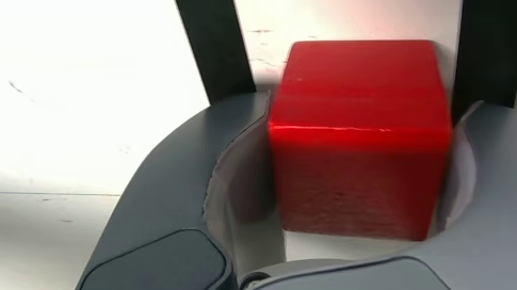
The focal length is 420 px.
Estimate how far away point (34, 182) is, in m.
0.197
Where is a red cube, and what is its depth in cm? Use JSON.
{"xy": [360, 128], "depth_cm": 9.4}
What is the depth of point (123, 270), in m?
0.071
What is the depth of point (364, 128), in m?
0.094
